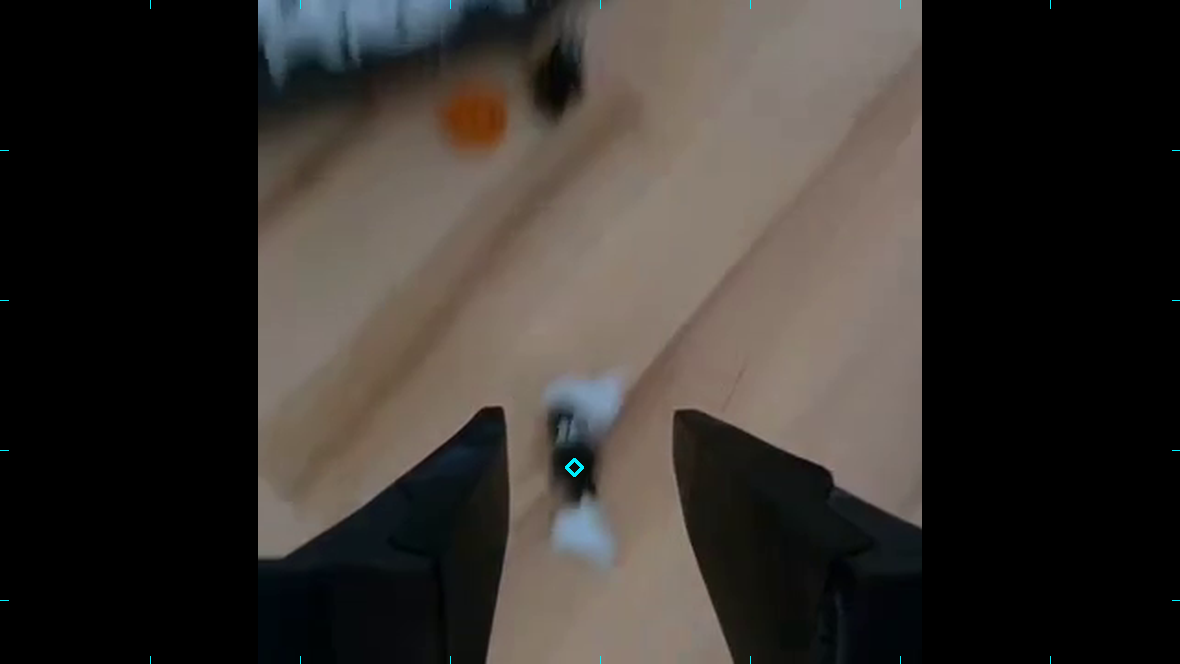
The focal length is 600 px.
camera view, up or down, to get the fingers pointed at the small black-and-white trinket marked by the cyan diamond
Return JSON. {"answer": "down"}
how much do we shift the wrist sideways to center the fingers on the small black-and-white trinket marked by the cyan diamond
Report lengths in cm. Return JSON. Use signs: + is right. {"right_cm": -0.1}
